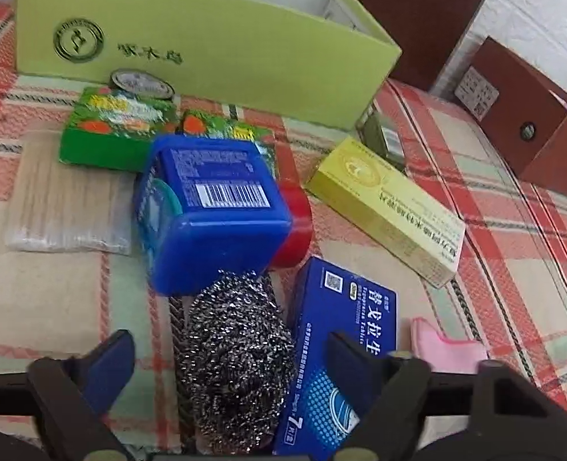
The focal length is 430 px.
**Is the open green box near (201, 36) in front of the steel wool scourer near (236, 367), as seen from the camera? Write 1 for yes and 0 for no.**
0

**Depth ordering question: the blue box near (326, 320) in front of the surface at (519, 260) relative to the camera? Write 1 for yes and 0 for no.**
1

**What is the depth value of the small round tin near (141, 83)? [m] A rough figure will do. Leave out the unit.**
0.26

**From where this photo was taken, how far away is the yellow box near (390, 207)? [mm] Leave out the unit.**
283

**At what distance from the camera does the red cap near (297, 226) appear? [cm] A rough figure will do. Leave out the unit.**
20

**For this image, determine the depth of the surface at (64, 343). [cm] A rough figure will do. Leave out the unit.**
16

